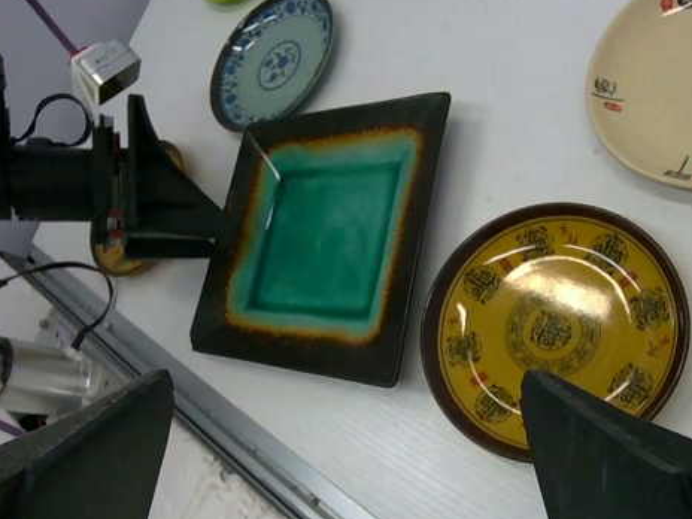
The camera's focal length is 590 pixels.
[request] Less than 21 cm between the lens and the surface at [628, 515]? Format: JSON
[reply] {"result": true}
[request] Estimate the true distance between the teal square plate near [322, 237] and the surface at [603, 169]. I need it in cm. Format: JSON
[reply] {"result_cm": 20.3}
[request] From where this photo was taken, how far away is the teal square plate near [322, 237]? I need it in cm. Format: JSON
[reply] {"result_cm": 45.3}
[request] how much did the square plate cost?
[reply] Can't tell the price of the square plate from a photo.
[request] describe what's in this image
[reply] A black robot gripper is at the edge of a square green plate with a dark rim on a white table, with several round patterned plates around it and a second gripper's dark fingers at the bottom of the view.
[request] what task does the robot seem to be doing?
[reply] gripping or moving a plate
[request] distance between the yellow-brown round plate near [557, 322] and the surface at [99, 518]? I need it in cm. Format: JSON
[reply] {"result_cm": 28.6}
